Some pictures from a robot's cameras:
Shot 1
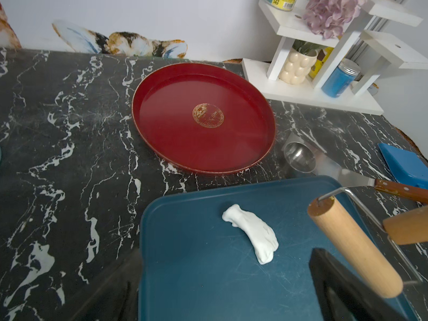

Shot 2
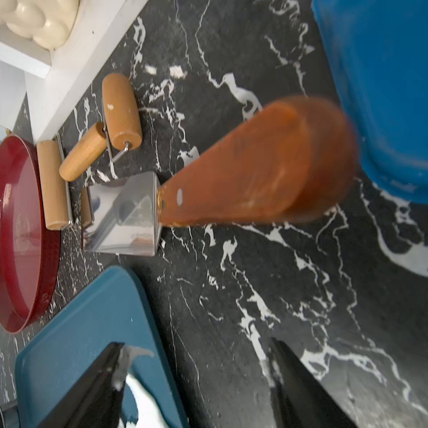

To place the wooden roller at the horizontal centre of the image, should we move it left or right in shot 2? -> Right
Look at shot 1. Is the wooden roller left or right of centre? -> Right
